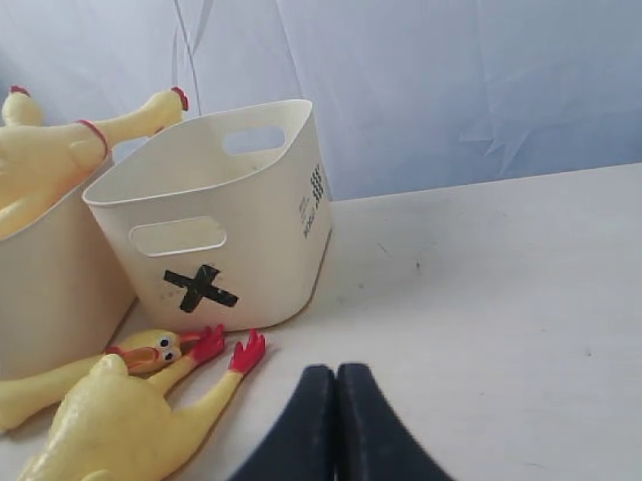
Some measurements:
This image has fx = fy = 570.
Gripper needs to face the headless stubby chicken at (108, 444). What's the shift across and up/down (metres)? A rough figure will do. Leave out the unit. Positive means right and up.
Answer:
[-0.13, -0.15]
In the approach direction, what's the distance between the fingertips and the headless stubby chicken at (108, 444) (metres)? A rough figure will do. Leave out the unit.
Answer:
0.17
